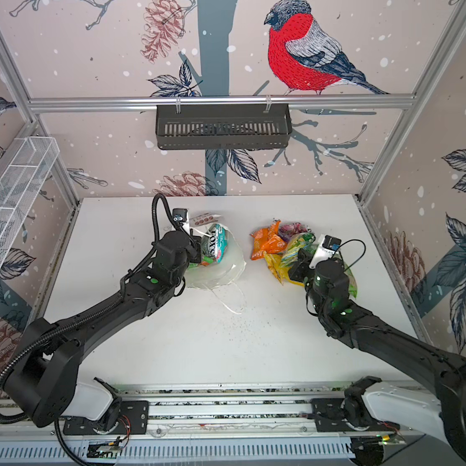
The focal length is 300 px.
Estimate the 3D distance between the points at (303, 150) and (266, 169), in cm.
14.8
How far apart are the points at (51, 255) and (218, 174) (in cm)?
69.7
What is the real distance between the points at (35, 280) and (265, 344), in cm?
77.1
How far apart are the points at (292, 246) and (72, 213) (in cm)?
88.4
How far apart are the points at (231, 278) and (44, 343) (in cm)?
51.8
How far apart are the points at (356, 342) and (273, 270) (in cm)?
39.0
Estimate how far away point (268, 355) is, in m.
0.85
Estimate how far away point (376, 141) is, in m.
1.07
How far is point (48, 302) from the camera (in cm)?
94.9
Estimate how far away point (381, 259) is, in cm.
106.0
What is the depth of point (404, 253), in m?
1.02
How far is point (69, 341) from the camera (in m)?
0.44
